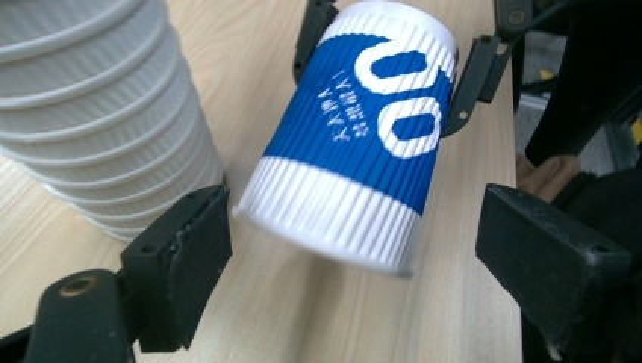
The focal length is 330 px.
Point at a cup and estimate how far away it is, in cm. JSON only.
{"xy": [335, 194], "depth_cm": 10.1}
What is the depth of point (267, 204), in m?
0.11
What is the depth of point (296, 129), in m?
0.11
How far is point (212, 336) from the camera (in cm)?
16.1
